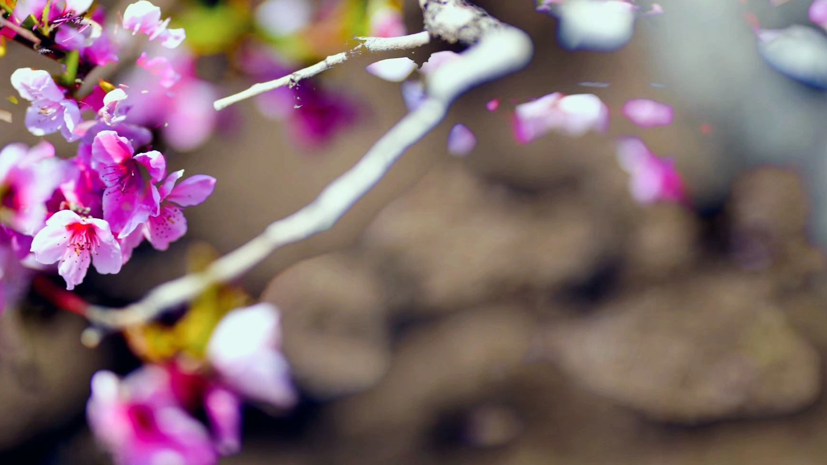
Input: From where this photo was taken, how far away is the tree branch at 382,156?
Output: approx. 24.5 cm
